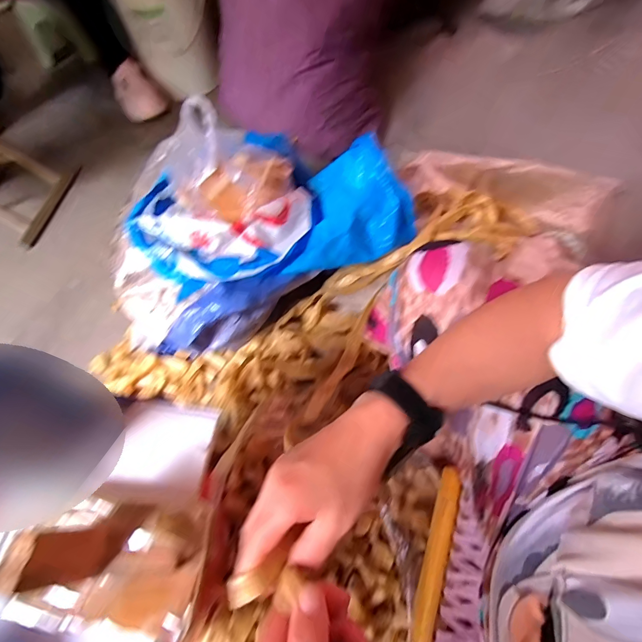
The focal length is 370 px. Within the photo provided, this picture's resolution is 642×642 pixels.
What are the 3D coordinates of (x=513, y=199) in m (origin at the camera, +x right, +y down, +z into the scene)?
(0.475, -0.299, 0.909)

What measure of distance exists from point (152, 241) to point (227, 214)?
0.438ft

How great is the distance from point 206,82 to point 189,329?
1.057m

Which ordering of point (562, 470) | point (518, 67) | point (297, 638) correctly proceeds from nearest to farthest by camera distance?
point (297, 638)
point (562, 470)
point (518, 67)

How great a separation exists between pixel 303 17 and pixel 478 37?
0.775 meters

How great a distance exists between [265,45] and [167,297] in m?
0.827

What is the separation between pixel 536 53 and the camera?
135.6cm

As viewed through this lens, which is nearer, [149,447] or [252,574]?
[252,574]

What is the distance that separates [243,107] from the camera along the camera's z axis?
1153 millimetres

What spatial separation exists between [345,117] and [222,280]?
684 millimetres

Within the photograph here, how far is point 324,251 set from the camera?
2.112ft

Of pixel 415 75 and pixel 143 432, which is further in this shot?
pixel 415 75

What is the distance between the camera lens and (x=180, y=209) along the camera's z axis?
2.151 ft

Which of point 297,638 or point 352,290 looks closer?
point 297,638

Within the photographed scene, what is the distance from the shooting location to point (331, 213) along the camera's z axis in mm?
676

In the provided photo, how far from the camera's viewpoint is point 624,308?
0.770 ft

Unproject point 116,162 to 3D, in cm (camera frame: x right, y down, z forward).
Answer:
(-60.8, -47.2, 109.7)

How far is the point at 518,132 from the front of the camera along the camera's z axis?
5.053 feet

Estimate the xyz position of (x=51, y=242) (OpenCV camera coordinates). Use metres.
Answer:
(-0.742, -0.216, 1.013)

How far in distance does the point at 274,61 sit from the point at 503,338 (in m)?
1.108

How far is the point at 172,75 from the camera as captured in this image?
1207 millimetres

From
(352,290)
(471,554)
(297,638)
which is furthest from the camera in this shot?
(352,290)

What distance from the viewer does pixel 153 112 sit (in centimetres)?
122.4
